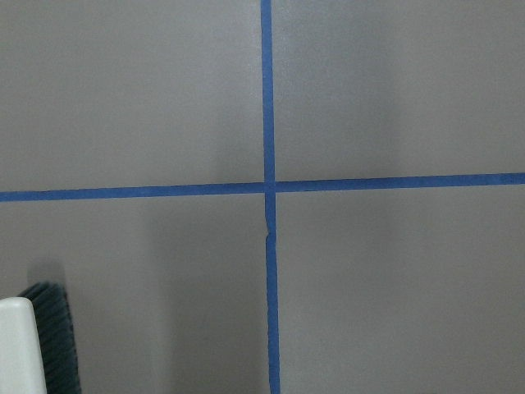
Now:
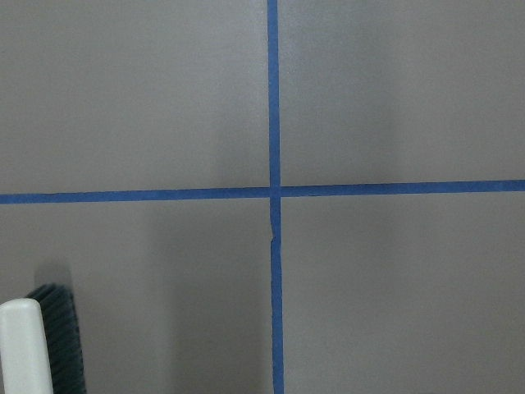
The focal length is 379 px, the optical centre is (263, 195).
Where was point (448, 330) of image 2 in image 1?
[446, 326]
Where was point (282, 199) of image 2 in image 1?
[277, 194]
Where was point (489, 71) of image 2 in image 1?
[486, 61]
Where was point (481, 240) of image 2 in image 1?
[479, 235]
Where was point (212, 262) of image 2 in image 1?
[207, 259]
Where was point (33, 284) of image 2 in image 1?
[26, 282]
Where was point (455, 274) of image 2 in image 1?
[453, 269]
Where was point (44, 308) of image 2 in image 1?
[37, 306]
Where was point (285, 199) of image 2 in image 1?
[280, 195]
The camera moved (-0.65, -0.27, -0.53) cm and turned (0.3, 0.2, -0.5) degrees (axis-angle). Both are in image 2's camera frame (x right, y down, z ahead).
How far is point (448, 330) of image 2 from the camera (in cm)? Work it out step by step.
Same point in image 1: (446, 326)
Lens distortion: small
Without the rotation = (446, 326) rotated by (-0.3, -0.2, 0.5) degrees = (444, 330)
Parallax in x = 444 - 448 = -4 px, too small to triangulate
Depth: about 33.6 cm
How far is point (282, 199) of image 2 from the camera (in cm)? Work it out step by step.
Same point in image 1: (277, 194)
Lens distortion: small
Without the rotation = (277, 194) rotated by (-0.3, -0.2, 0.5) degrees = (276, 196)
Parallax in x = 276 - 282 = -6 px, too small to triangulate
Depth: about 35.8 cm
